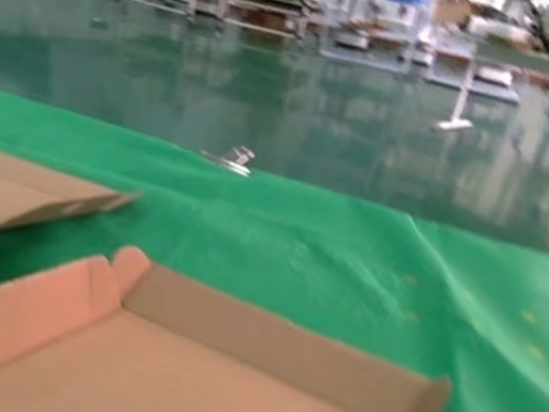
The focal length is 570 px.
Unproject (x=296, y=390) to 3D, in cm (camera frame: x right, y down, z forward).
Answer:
(1.5, 12.5, 38.3)

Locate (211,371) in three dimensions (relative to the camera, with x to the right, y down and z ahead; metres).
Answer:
(-0.042, 0.112, 0.380)

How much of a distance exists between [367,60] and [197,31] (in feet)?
4.845

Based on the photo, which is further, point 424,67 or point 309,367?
point 424,67

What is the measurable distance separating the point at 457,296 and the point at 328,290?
126 mm

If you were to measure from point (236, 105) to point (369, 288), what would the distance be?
10.017ft

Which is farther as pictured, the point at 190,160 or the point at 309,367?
the point at 190,160

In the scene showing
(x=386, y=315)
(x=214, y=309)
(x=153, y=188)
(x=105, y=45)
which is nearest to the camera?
(x=214, y=309)

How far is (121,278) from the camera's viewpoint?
1.430ft

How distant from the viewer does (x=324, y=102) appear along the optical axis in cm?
375.6

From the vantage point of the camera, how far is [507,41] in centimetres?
288.5

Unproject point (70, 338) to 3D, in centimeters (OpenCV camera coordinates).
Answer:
(-13.7, 8.9, 37.4)

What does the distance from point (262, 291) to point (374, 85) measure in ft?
12.987

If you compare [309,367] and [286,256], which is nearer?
[309,367]

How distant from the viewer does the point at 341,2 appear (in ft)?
16.349

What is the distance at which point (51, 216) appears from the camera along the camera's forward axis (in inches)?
18.47

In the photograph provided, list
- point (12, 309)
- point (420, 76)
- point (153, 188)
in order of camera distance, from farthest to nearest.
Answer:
point (420, 76) → point (153, 188) → point (12, 309)

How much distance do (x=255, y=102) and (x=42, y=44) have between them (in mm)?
1693

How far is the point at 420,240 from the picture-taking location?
0.629 meters

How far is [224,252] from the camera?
53.7 centimetres

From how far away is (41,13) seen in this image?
4.739 metres

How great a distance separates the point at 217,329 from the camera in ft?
1.384

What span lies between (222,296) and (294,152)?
2578 millimetres
